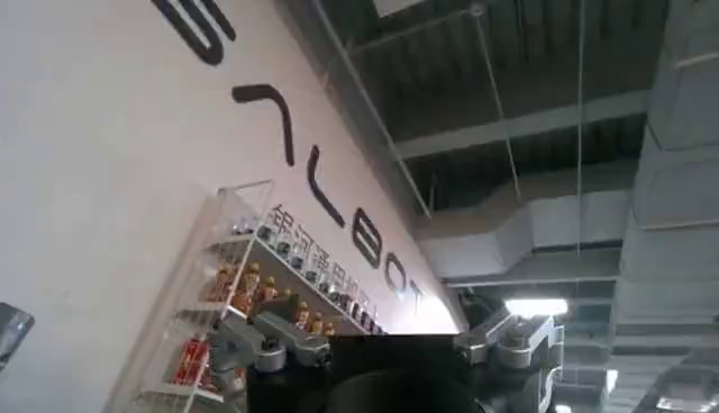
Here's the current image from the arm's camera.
the spot at <455, 301> range from camera = 16 ft
distance camera to the spot at <229, 305> = 4 ft
the spot at <193, 355> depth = 4 ft
the spot at <187, 321> depth value = 4 ft
